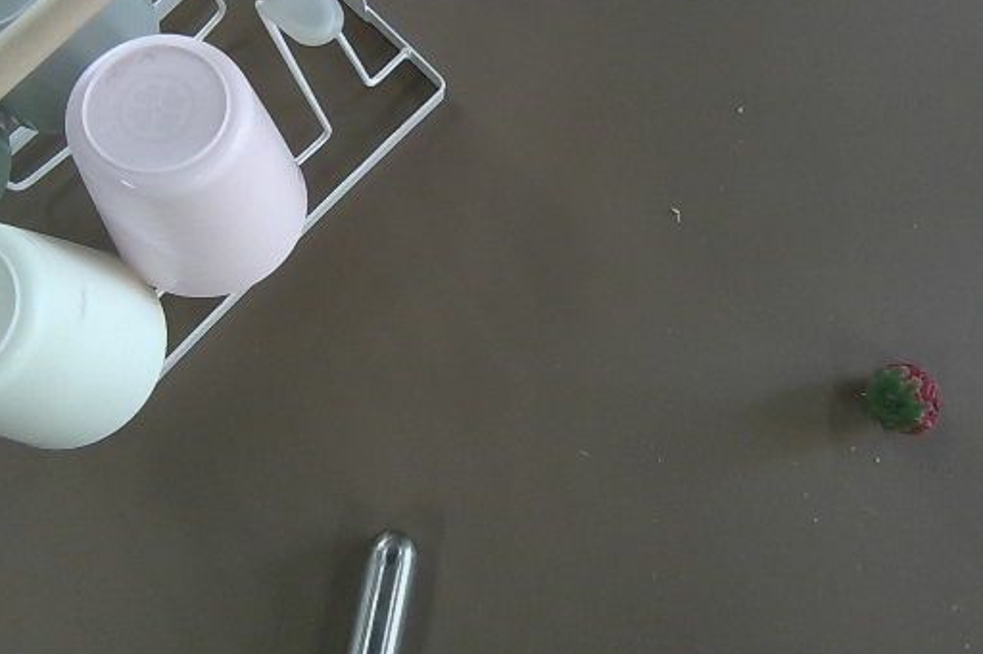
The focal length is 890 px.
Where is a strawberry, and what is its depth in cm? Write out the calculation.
Pixel: (903, 394)
Endpoints: (903, 363), (903, 432)
Size in the image = 432 − 363 = 69 px
Actual size ≈ 3.1 cm
Distance from the camera = focal length × actual size ÷ size in the image = 890 × 3.1 ÷ 69 = 40.0 cm
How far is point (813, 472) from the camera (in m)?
0.42
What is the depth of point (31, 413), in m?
0.28
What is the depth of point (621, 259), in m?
0.43
